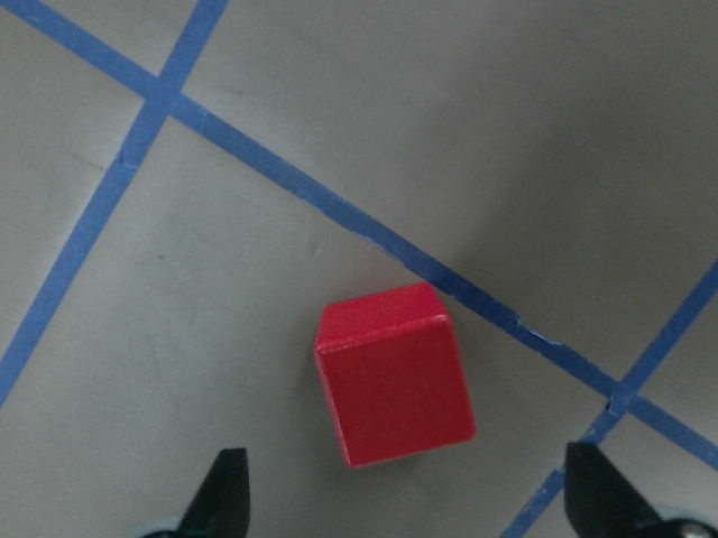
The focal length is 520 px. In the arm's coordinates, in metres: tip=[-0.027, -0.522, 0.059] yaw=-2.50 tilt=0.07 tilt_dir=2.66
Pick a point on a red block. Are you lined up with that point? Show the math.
Red block: at (393, 374)
Going straight down, the gripper lands at: (395, 419)
Offset right in the picture: about 0.000 m
Offset up in the picture: about 0.016 m
Picture right, in the arm's axes = (cos(yaw), sin(yaw)) = (cos(-2.50), sin(-2.50)) = (-0.801, -0.598)
Picture up, in the arm's axes = (-sin(yaw), cos(yaw)) = (0.598, -0.801)
Move = offset right * picture right + offset up * picture up = 0.000 * (-0.801, -0.598) + 0.016 * (0.598, -0.801) = (0.010, -0.013) m
Goal = tip + move = (-0.027, -0.522) + (0.010, -0.013) = (-0.017, -0.535) m
Distance to move = sqrt(0.010^2 + (-0.013)^2) = 0.016 m
Lined up (within 0.02 m)? 0.016 < 0.02, so yes
